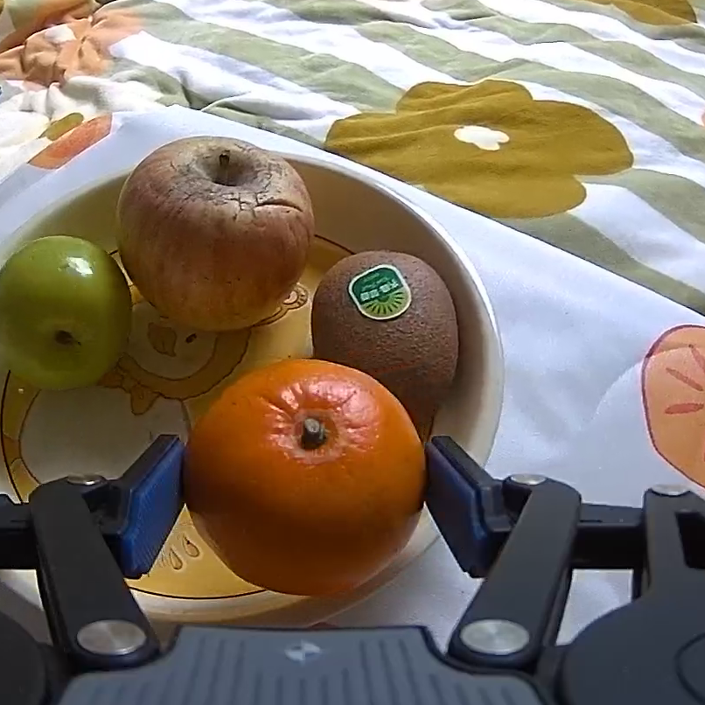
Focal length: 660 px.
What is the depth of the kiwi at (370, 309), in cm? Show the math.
Actual size ≈ 5.6 cm
Edges: (323, 274), (456, 373)
Apparent size = √((456 - 323)² + (373 - 274)²) = 166 px
Distance from the camera = focal length × actual size / apparent size = 660 × 5.6 / 166 = 22.3 cm
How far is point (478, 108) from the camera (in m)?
0.65
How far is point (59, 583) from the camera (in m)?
0.07
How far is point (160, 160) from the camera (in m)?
0.23
